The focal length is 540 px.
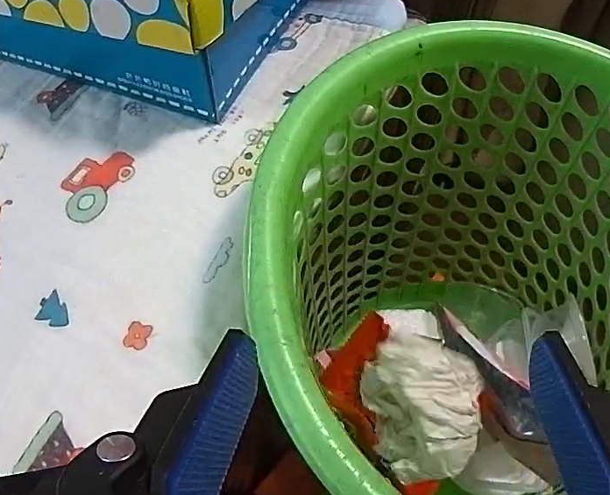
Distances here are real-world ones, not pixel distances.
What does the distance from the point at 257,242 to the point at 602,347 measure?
28.1cm

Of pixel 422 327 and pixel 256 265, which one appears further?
pixel 422 327

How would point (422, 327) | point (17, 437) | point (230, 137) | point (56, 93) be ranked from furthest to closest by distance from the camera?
point (422, 327)
point (56, 93)
point (230, 137)
point (17, 437)

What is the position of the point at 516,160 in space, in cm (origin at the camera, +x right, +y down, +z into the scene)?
(12.9, -5.3, 31.1)

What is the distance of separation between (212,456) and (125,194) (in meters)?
0.19

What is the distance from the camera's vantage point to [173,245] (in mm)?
238

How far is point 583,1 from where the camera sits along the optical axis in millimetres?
683

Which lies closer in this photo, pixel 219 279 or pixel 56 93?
pixel 219 279

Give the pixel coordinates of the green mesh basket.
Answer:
(566, 59)

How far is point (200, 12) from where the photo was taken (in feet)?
0.70

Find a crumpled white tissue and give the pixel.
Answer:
(426,400)

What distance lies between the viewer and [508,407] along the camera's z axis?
0.910ft

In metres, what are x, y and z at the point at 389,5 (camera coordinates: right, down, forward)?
(0.050, -0.151, 0.311)

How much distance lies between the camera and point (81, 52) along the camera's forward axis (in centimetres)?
26.7

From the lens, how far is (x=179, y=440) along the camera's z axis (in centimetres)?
8.3

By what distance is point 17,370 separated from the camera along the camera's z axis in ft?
0.69

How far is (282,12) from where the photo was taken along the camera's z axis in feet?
0.99

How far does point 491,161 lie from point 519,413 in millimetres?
153
